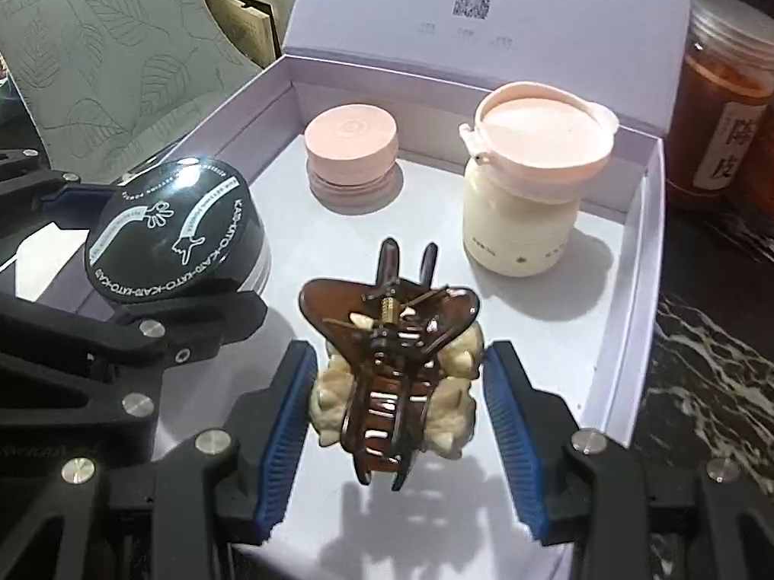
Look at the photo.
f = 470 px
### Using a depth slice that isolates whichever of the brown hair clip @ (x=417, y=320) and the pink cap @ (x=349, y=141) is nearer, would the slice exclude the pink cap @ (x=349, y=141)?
yes

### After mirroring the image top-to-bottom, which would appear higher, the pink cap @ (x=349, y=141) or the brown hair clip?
the brown hair clip

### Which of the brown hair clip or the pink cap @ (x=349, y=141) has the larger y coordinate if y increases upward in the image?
the pink cap

